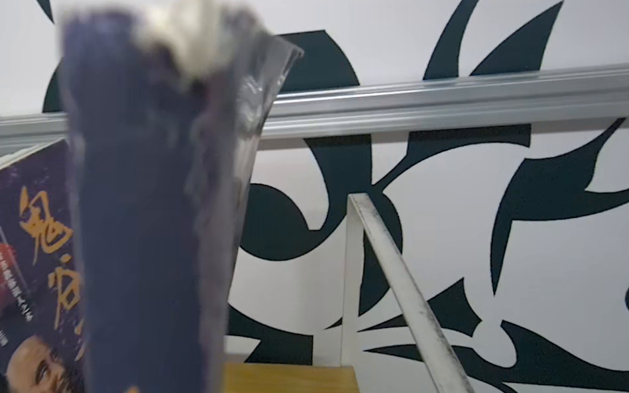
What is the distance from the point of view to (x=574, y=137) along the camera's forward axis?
449 mm

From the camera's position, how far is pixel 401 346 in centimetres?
51.4

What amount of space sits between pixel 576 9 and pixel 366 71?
0.14 meters

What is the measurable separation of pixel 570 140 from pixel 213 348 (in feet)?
1.48

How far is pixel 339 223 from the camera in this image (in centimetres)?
45.7

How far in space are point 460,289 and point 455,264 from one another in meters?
0.03

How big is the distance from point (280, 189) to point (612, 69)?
9.82 inches

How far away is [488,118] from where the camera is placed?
1.308ft

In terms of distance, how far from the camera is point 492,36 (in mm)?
410

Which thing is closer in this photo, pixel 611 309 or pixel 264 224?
pixel 264 224

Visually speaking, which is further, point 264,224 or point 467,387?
point 264,224

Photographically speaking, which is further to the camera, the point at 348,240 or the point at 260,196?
the point at 260,196

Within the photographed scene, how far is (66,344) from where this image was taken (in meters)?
0.25

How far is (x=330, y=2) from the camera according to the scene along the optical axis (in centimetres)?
38.4

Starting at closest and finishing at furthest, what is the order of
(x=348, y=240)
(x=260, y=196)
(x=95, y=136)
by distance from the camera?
(x=95, y=136) < (x=348, y=240) < (x=260, y=196)

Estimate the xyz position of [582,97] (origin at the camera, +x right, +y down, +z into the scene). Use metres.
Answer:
(0.179, -0.063, 0.400)

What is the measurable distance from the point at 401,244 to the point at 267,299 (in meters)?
0.14

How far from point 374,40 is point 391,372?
1.061 ft

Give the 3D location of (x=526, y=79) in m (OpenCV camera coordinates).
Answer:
(0.143, -0.077, 0.397)

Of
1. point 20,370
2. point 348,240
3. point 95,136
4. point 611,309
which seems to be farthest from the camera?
point 611,309

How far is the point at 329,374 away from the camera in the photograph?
0.39 m

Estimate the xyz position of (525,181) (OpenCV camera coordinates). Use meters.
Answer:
(0.168, -0.009, 0.459)

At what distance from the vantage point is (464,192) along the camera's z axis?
459mm
